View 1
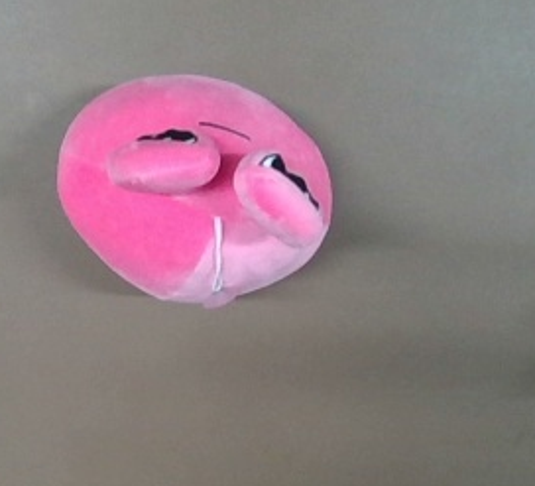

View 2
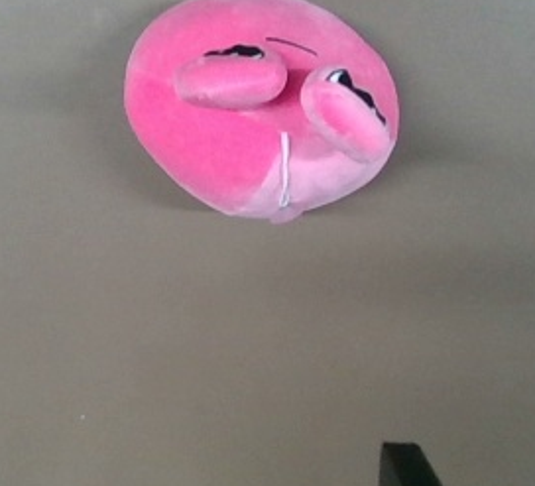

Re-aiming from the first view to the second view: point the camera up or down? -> Down.
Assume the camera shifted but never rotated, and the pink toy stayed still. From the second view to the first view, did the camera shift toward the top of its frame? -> Yes.
